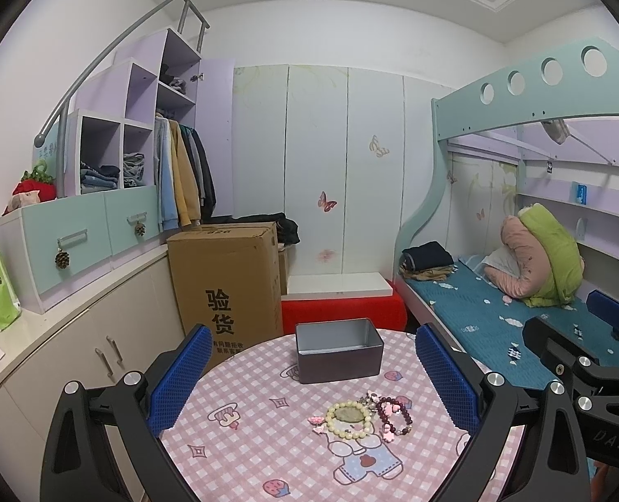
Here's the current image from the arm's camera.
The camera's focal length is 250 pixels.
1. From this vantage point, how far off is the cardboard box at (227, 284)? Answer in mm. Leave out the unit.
1011
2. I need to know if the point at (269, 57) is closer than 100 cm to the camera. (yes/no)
no
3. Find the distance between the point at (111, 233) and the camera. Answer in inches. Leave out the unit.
29.0
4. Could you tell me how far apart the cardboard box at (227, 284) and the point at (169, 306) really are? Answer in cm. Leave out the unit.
30.3
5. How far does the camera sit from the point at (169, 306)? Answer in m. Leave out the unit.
0.995
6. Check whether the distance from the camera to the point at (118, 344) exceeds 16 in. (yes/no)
yes
